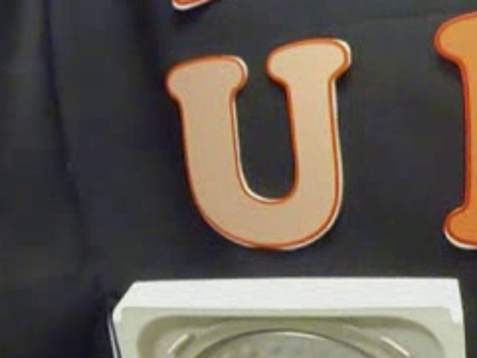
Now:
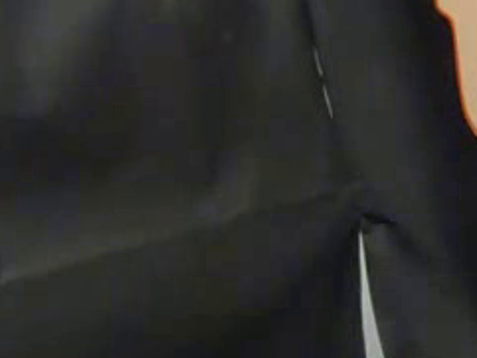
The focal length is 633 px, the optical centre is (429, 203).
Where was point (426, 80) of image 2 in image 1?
[164, 159]
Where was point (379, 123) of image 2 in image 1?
[117, 201]
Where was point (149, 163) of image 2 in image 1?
out of view
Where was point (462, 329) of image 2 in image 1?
out of view
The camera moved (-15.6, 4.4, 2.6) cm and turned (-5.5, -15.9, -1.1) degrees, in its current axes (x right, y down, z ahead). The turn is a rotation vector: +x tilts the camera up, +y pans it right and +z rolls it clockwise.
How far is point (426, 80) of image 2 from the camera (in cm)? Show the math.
Same point in image 1: (164, 159)
Lens distortion: too large to triangulate
Depth by eye ≈ 104.8 cm
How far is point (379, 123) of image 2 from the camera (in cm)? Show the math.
Same point in image 1: (117, 201)
Lens distortion: too large to triangulate
Depth by eye ≈ 108.0 cm
